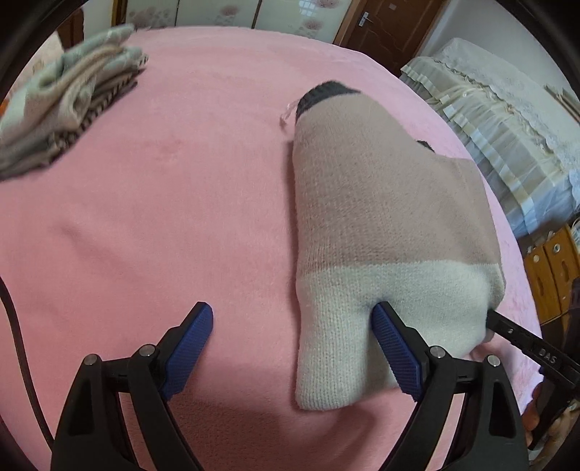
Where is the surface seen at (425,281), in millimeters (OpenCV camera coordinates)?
(72, 18, 100)

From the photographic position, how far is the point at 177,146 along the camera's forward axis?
145 millimetres

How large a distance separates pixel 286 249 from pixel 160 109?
7.86 inches

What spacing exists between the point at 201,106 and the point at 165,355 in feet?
0.739

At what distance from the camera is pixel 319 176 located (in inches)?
5.17

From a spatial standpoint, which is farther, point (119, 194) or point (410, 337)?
point (119, 194)

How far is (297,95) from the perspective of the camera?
0.811 ft

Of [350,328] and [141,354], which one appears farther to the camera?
[350,328]

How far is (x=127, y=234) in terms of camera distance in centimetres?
10.3

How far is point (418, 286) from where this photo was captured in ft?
0.327

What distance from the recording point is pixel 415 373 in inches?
2.37

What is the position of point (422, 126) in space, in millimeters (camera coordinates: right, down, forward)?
(278, -246, 349)

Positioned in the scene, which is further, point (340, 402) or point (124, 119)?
point (124, 119)

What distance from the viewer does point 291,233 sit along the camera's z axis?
0.133 metres

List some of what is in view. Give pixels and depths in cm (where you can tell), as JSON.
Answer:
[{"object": "folded sweater", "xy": [381, 232]}, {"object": "pink blanket", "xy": [152, 217], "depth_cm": 11.3}]

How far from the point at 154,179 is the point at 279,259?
99mm

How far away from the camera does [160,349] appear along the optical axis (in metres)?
0.067

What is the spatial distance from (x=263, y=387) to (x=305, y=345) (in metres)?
0.030
